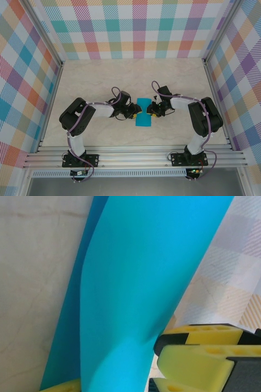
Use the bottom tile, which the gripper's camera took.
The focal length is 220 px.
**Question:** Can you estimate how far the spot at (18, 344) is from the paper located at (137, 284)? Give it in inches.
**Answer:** 2 inches

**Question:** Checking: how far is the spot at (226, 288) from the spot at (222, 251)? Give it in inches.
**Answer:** 4 inches

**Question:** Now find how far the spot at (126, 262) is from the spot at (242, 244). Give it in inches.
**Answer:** 8 inches

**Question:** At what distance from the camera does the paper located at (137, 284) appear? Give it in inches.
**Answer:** 4 inches

